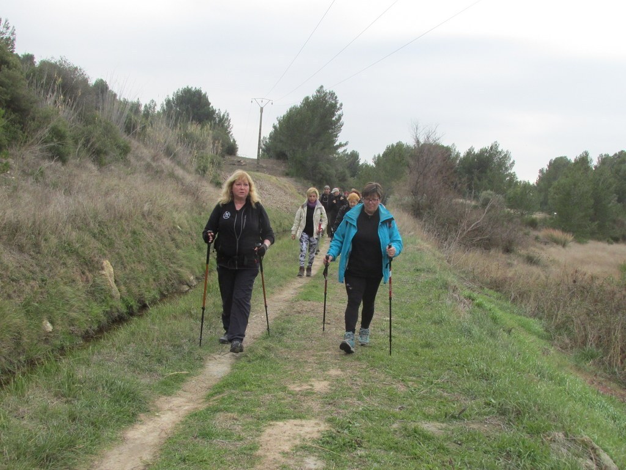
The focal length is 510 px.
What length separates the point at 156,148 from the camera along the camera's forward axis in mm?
21656

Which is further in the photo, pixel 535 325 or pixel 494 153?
pixel 494 153

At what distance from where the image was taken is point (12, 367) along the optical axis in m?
6.38

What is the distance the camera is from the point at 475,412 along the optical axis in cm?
458

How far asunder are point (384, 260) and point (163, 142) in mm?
18271

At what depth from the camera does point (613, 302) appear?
14359mm

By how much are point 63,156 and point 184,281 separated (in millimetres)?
5516

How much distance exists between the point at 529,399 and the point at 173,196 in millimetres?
13703

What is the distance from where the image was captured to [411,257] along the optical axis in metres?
16.0

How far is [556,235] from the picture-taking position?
1745 inches

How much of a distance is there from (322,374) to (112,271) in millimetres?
5834

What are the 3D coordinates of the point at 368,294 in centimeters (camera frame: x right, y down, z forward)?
(72, 77, 657)

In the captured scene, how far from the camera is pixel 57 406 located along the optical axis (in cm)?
446

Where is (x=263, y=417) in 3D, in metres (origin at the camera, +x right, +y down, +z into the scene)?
(-0.44, 1.61, 4.53)

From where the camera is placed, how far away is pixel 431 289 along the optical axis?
11219 millimetres

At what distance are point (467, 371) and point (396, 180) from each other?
1792 inches

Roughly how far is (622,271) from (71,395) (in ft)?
96.5

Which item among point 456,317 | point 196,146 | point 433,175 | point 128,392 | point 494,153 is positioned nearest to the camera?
point 128,392

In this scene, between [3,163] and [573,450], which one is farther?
[3,163]

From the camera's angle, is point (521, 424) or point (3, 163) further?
point (3, 163)

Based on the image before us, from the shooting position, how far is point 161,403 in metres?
5.05

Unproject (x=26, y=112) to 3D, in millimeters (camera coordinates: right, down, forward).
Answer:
(-7520, -3210, 13461)

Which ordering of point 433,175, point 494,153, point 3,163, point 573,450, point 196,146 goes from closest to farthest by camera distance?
point 573,450 → point 3,163 → point 196,146 → point 433,175 → point 494,153
